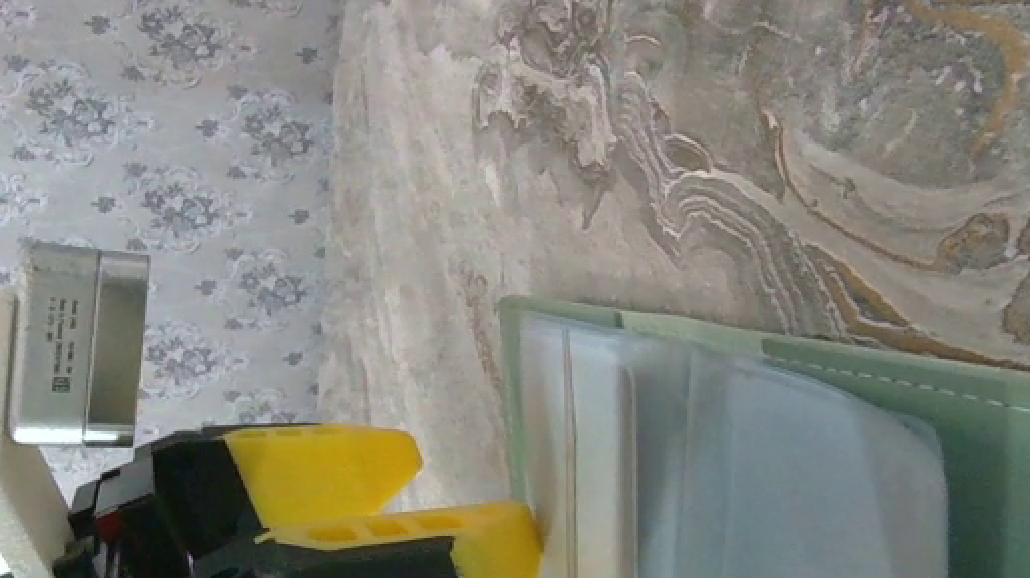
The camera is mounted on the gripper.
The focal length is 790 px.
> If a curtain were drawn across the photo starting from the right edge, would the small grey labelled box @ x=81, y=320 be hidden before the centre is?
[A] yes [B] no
[B]
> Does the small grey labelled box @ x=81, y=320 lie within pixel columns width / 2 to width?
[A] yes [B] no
[B]
